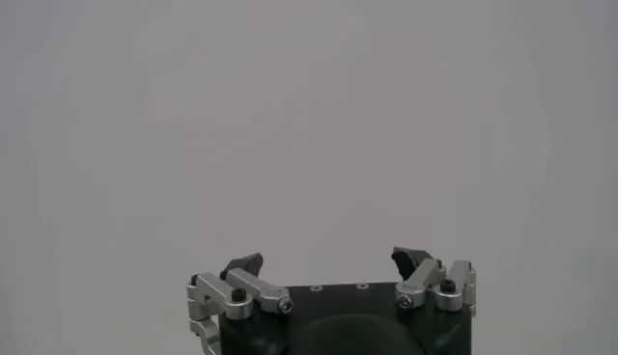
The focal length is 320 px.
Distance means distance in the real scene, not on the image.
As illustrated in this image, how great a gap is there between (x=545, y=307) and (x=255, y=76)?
0.528 metres

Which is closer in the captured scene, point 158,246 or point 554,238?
point 554,238

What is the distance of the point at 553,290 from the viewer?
415mm

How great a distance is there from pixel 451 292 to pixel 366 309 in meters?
0.040

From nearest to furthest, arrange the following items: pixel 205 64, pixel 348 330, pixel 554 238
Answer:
pixel 348 330, pixel 554 238, pixel 205 64

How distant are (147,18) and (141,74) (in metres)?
0.095

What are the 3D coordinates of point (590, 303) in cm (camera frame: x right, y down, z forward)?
(36.3, 15.6, 41.1)

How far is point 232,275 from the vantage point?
0.172 m

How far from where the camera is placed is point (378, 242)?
17.76 inches

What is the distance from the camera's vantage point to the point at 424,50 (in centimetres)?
46.5

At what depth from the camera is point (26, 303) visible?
1.884ft

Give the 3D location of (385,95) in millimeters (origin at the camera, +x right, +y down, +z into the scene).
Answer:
(108, -129, 464)

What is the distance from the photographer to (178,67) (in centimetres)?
52.6

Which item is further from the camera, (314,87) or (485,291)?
(314,87)

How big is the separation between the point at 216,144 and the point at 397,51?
0.316m

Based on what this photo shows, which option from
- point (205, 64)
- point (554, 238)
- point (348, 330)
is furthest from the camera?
point (205, 64)

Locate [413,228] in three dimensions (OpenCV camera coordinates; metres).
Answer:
(0.141, 0.062, 0.440)

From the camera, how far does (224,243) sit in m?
0.519

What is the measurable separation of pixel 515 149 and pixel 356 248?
25.6 cm

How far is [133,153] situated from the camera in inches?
21.26

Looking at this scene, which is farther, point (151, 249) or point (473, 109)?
point (151, 249)

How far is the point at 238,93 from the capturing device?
511 millimetres

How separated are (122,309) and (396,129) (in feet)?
1.792
